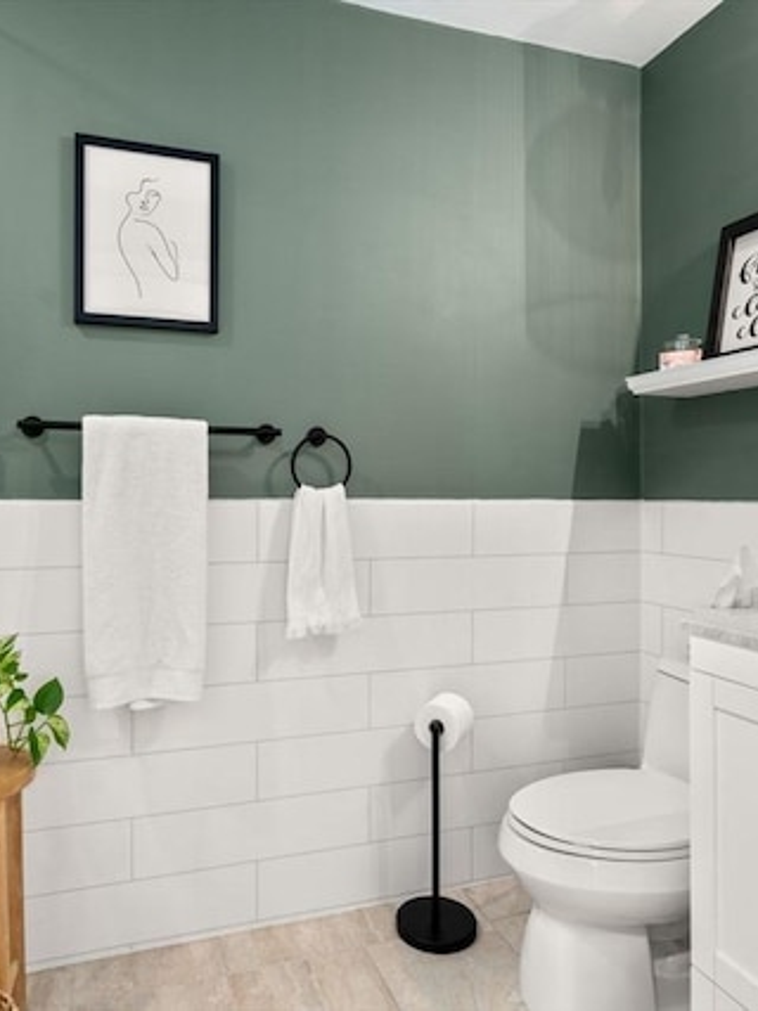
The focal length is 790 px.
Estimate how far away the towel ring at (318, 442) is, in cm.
202.8
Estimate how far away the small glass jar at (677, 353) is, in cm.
200.8
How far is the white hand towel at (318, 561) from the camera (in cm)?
194.3
